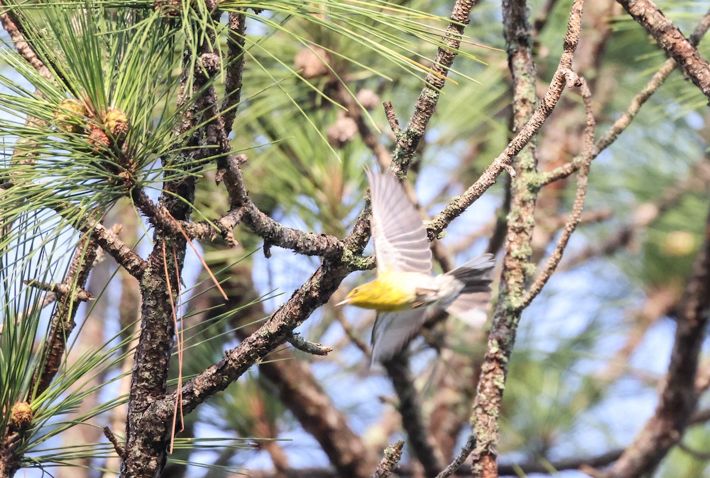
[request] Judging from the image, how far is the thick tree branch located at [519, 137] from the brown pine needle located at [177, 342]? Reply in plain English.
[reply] The thick tree branch located at [519, 137] and the brown pine needle located at [177, 342] sit about 27.5 cm from each other.
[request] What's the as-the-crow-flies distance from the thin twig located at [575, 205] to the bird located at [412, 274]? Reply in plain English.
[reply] The thin twig located at [575, 205] and the bird located at [412, 274] are 14.6 cm apart.
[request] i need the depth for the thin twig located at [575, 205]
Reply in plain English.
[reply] The z-distance from the camera to the thin twig located at [575, 205] is 86.6 cm.
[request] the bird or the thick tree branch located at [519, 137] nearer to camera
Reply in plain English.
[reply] Between the bird and the thick tree branch located at [519, 137], the one closer to the camera is the thick tree branch.
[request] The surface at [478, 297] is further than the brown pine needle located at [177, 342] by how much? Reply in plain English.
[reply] Behind the brown pine needle located at [177, 342], at a greater camera distance, sits the surface at [478, 297], by 24.4 cm.
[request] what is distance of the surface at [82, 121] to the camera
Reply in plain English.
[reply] The depth at the surface at [82, 121] is 69.7 cm.
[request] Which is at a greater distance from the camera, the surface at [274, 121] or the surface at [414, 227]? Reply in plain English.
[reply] In terms of distance to the camera, between the surface at [274, 121] and the surface at [414, 227] the larger belongs to the surface at [274, 121].
